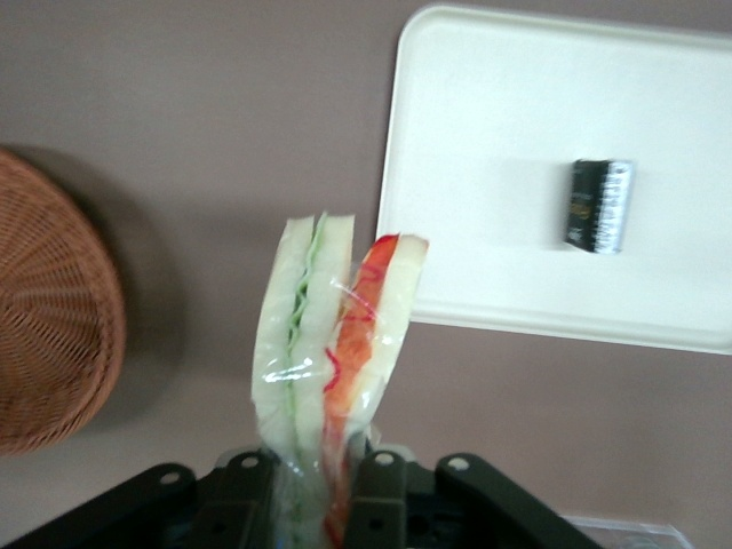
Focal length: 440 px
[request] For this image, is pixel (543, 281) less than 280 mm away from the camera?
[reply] nope
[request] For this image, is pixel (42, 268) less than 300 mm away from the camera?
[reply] nope
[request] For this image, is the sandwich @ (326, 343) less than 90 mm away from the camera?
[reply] nope
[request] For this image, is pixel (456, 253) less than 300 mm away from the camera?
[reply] nope
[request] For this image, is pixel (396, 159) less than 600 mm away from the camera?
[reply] yep
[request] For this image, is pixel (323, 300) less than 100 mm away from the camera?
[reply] nope
